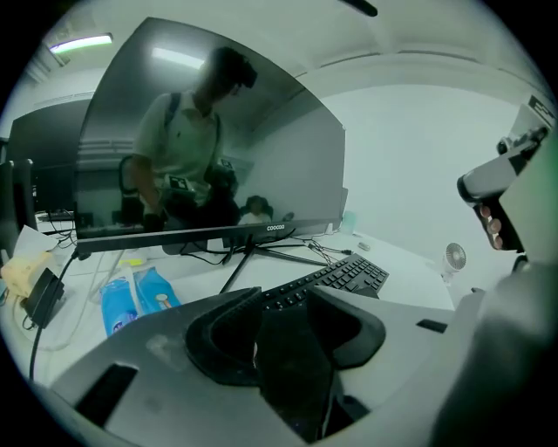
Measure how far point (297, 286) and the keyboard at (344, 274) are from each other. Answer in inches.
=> 5.3 inches
